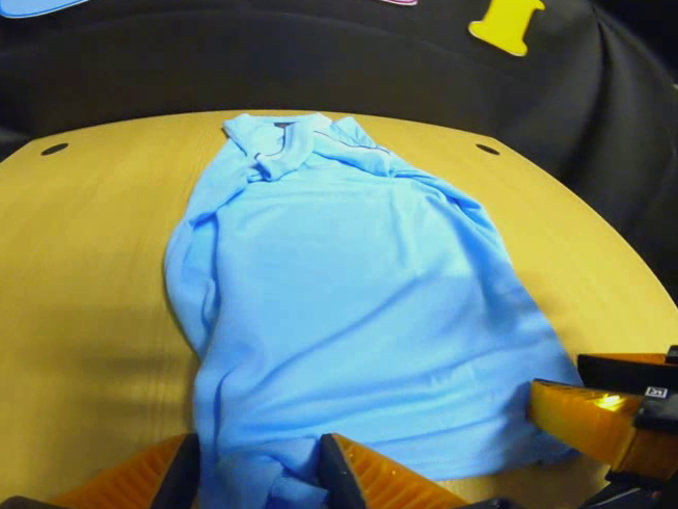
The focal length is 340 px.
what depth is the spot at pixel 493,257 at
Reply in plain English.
Seen from the camera, the spot at pixel 493,257 lies at a depth of 257 mm.
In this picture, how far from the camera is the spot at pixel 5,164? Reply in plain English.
Judging by eye, the spot at pixel 5,164 is 360 mm from the camera.
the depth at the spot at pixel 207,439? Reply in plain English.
The distance between the lens and the spot at pixel 207,439 is 116 mm.
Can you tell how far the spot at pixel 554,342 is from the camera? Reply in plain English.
Looking through the camera, the spot at pixel 554,342 is about 194 mm away.
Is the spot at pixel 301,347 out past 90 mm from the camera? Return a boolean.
True
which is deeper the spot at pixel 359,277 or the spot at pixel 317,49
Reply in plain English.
Given the spot at pixel 359,277 and the spot at pixel 317,49, the farther one from the lens is the spot at pixel 317,49.
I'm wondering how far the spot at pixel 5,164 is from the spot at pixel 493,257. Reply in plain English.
Between the spot at pixel 493,257 and the spot at pixel 5,164, the distance is 748 mm.
